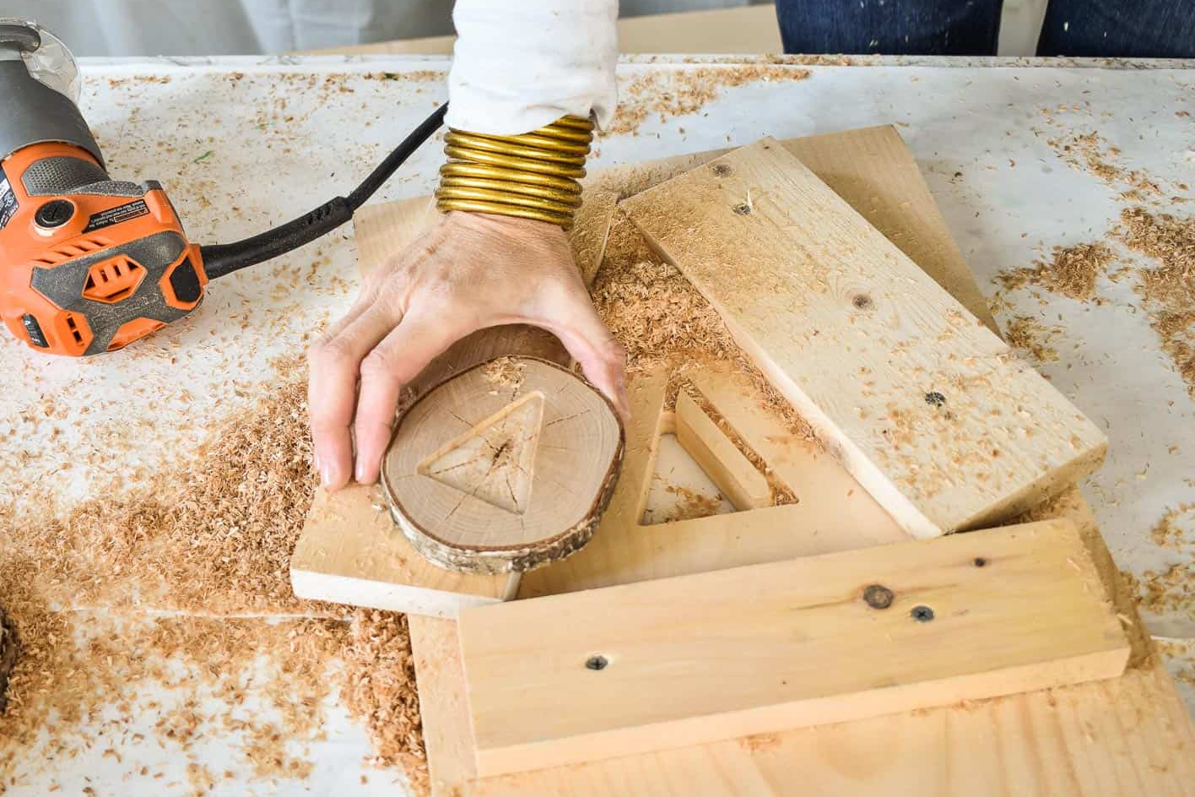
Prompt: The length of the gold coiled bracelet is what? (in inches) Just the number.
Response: 2.8

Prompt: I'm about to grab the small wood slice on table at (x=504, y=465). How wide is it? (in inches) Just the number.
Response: 4.3

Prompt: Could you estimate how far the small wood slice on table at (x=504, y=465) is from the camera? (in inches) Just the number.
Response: 26.0

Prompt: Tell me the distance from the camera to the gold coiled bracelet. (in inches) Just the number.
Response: 28.7

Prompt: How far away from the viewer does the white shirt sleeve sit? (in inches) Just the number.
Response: 26.9

